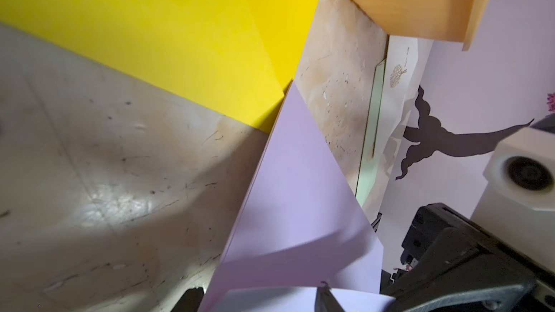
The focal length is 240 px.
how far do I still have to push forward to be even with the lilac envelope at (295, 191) Looks like 0.047 m.
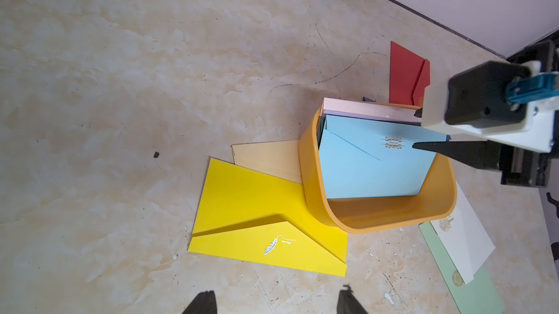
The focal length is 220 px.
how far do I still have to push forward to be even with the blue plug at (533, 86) Looks like 0.079 m.
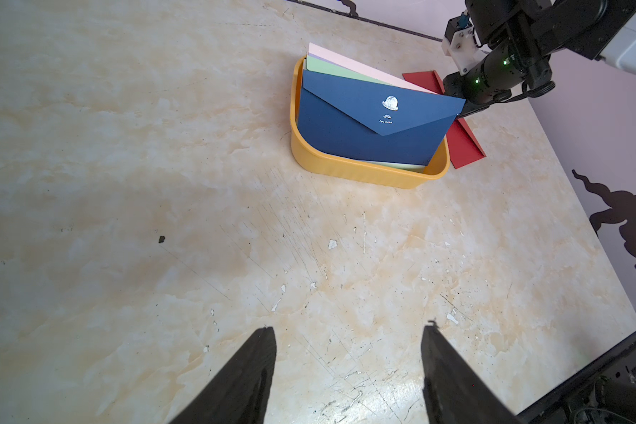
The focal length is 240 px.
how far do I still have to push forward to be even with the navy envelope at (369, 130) Looks like 0.262 m.
